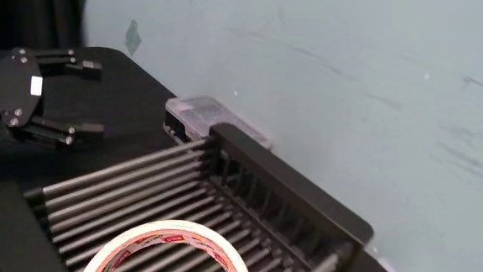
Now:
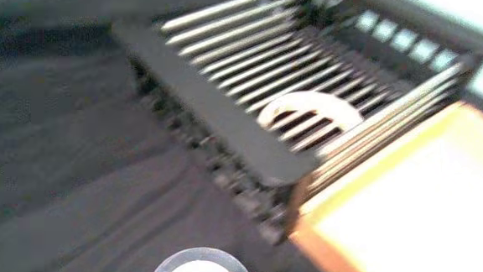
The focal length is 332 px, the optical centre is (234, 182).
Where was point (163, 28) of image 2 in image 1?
[43, 191]
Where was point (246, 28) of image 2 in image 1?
[146, 182]
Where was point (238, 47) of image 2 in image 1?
[136, 198]
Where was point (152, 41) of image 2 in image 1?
[14, 220]
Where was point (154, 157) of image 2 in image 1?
out of view
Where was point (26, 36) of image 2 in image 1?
out of view
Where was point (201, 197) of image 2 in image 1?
out of view
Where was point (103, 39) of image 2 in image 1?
out of view
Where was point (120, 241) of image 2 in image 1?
out of view
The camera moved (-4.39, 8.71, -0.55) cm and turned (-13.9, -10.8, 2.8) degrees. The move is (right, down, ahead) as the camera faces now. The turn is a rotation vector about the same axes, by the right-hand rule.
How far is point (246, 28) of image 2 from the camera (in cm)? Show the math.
In image 1: (146, 182)
Lens distortion: small
Without the rotation = (146, 182) rotated by (13.9, 10.8, -2.8) degrees = (207, 104)
Parallax in y = 104 - 28 = 76 px
Pixels from centre = 104 - 182 = -78 px
Depth = (focal length * move down - pixels from centre * move ahead) / parallax = (332 * 8.71 - (-78) * (-0.55)) / 76 = (2891.72 - 42.9) / 76 = 2848.82 / 76 = 37.5 cm
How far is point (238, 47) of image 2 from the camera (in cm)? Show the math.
In image 1: (136, 198)
Lens distortion: small
Without the rotation = (136, 198) rotated by (13.9, 10.8, -2.8) degrees = (199, 121)
Parallax in y = 121 - 47 = 74 px
Pixels from centre = 121 - 182 = -61 px
Depth = (focal length * move down - pixels from centre * move ahead) / parallax = (332 * 8.71 - (-61) * (-0.55)) / 74 = (2891.72 - 33.55) / 74 = 2858.17 / 74 = 38.6 cm
